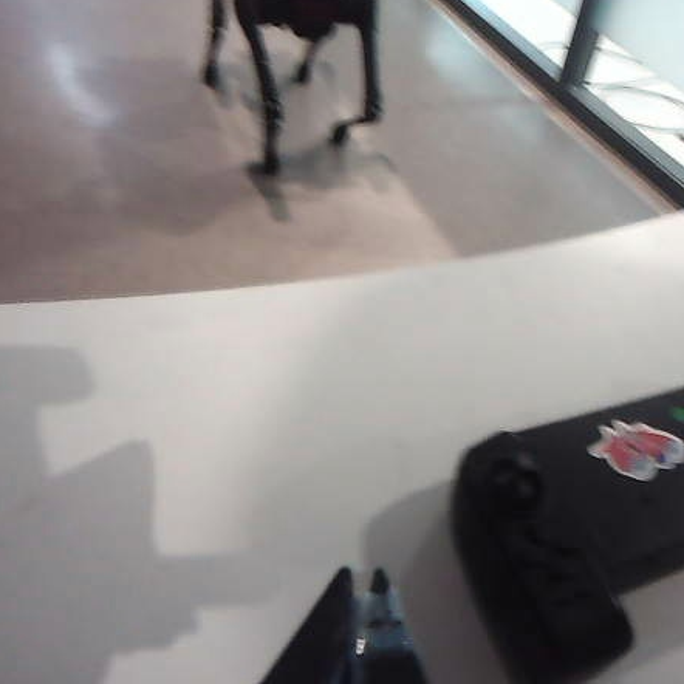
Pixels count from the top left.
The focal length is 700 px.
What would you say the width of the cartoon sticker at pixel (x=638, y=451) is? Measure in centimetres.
3.9 centimetres.

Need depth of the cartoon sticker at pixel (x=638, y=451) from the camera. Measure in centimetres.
35.5 centimetres.

